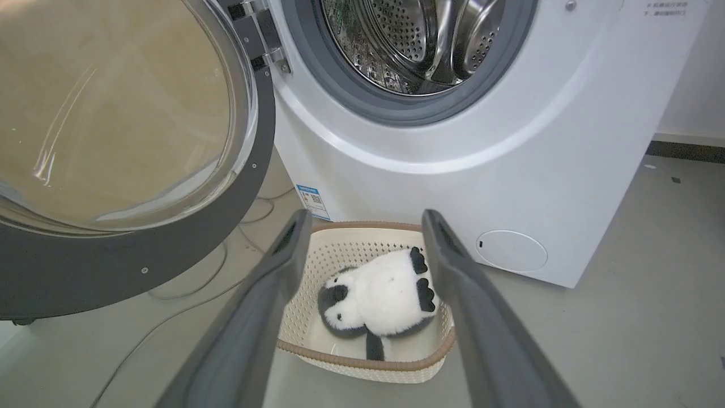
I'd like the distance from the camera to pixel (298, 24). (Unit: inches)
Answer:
About 16.5 in from the camera.
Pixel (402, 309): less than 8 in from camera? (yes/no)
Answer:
No
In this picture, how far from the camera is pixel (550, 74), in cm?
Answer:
The depth is 30.5 cm.
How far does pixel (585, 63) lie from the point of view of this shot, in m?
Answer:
0.278 m or so.
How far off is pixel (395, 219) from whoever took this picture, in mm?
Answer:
582 mm from the camera.
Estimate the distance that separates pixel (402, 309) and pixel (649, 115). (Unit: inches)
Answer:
Around 15.0 in, point to point.
